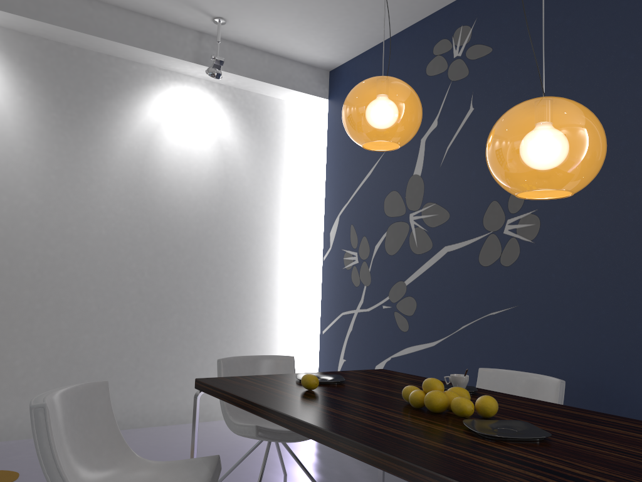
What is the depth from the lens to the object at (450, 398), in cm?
203.9
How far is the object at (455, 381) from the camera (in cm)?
248.4
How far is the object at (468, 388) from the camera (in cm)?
248.2
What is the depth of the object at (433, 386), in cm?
205.5
